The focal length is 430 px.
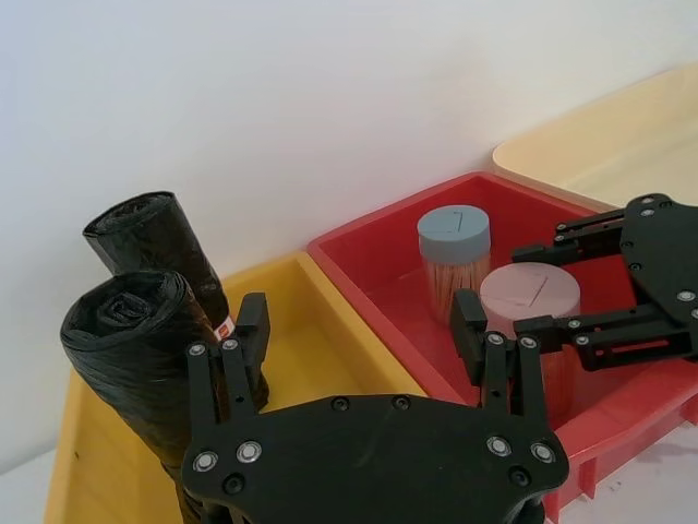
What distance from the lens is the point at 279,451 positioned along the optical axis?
101 millimetres

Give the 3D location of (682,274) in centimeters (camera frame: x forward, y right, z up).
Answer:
(16.1, 12.7, -0.4)

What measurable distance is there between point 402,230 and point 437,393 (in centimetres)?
20.2

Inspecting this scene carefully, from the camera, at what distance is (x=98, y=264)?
0.958ft

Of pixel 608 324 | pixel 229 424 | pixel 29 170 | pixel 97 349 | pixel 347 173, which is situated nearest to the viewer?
pixel 229 424

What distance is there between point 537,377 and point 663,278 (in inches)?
2.98

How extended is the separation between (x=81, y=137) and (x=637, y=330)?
0.302 metres

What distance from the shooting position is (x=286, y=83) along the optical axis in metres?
0.304

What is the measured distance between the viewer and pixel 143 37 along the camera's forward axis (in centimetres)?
25.2

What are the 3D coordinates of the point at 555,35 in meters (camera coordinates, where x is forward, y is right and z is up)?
(0.409, 0.200, 0.219)

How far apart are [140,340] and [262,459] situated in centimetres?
6.2

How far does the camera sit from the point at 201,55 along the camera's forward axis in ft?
0.888

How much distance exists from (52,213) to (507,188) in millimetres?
340

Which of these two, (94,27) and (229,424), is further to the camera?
(94,27)

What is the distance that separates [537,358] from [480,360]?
1.8 centimetres

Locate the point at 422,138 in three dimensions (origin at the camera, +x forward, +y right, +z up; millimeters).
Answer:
(378, 66, 111)

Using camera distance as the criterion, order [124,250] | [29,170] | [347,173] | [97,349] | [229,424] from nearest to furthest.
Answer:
[229,424] → [97,349] → [124,250] → [29,170] → [347,173]

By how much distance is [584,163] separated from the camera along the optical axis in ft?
1.585

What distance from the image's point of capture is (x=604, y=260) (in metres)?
0.302

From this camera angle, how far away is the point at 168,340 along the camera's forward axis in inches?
5.55

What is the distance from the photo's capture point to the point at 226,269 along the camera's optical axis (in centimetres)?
33.6

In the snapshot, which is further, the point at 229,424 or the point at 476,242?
the point at 476,242
